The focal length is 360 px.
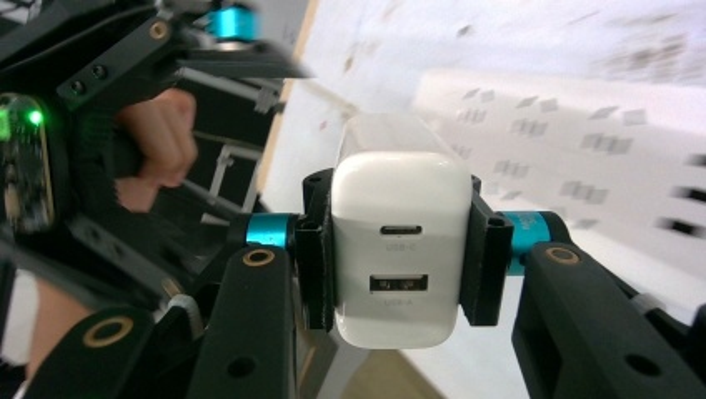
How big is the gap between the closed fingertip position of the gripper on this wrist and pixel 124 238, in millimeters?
103

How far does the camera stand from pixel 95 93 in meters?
0.136

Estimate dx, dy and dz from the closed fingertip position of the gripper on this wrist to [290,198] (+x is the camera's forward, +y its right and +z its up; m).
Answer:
(0.369, -0.091, 0.007)

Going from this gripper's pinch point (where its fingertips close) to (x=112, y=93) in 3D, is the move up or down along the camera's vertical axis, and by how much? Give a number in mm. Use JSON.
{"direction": "up", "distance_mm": 48}

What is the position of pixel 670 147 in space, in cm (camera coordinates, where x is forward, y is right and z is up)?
(15.2, 13.4, 2.2)

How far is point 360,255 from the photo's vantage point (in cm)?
8.8

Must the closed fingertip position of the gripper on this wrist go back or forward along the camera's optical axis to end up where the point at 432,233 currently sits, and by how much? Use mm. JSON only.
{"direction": "back", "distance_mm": 27}

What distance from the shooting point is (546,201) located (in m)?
0.189

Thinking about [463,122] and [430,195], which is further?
[463,122]

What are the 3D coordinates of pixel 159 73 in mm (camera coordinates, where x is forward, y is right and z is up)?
(144, -77, 50)

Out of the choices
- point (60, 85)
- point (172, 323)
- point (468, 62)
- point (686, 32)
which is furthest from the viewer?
point (468, 62)

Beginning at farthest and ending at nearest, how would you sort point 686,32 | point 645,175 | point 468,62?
point 468,62
point 686,32
point 645,175

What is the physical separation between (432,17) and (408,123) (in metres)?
0.265

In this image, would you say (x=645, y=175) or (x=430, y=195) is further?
(x=645, y=175)

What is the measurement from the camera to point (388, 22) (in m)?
0.374

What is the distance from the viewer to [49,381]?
4.8 centimetres

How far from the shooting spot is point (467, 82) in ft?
0.798

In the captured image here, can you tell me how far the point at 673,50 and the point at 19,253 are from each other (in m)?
0.307

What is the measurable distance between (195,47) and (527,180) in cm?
17.5

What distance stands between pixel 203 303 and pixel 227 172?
6.500ft

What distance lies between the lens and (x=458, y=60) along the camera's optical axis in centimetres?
28.8

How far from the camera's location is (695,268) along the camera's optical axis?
13.9 cm

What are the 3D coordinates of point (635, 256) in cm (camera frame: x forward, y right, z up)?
(15.5, 12.2, -2.5)

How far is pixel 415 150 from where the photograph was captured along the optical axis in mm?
82

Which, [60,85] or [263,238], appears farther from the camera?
[60,85]

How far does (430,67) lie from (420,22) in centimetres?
5.4

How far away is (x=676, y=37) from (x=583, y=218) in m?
0.104
